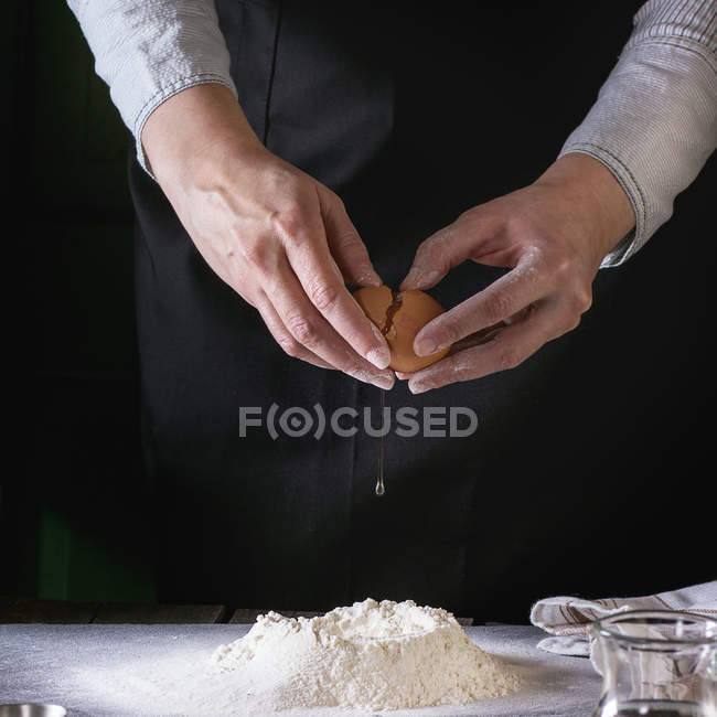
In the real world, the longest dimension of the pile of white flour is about 0.16m.
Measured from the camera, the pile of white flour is 0.81m away.
